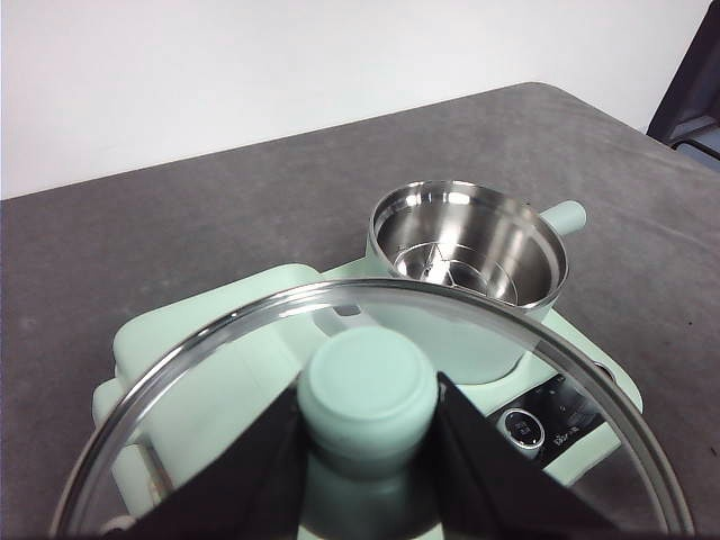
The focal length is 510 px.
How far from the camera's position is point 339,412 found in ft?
0.329

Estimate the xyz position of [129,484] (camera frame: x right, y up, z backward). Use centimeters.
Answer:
(-14.0, -12.5, -30.1)

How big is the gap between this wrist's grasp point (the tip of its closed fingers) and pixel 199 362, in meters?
0.068

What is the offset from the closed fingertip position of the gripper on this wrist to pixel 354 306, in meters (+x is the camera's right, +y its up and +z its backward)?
(-0.006, 0.016, -0.074)

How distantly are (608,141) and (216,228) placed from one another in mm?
672

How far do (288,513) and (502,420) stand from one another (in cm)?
29.4

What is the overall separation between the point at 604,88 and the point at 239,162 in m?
0.952

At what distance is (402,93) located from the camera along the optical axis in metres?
0.842

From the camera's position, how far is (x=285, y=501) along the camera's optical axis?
0.298 ft

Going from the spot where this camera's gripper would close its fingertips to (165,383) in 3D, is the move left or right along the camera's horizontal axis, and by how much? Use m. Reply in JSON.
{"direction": "left", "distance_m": 0.063}

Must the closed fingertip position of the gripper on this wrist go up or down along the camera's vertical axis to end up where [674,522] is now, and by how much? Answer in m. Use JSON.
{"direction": "down", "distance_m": 0.032}

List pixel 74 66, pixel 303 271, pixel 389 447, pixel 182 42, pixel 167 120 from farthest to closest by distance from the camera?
pixel 167 120, pixel 182 42, pixel 74 66, pixel 303 271, pixel 389 447

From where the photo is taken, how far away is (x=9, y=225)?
0.544 m

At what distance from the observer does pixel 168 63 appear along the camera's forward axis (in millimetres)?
591

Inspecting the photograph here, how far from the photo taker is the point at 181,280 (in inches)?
20.40

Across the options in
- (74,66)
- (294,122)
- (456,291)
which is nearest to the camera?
(456,291)

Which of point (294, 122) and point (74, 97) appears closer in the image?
point (74, 97)

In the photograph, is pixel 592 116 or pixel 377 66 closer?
pixel 377 66

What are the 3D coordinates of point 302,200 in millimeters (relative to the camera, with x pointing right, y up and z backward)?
(-84, 88, -644)

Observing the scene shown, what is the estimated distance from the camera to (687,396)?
496mm

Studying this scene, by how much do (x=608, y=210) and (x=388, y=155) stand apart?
318 millimetres

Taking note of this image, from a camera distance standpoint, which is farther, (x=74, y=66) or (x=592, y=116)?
(x=592, y=116)

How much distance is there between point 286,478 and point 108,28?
587 mm

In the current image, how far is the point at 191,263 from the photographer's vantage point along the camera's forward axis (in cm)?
53.8

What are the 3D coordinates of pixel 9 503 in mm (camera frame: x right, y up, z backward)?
(-247, -160, -350)

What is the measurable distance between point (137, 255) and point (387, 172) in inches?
13.57

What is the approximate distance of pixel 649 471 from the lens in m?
0.135
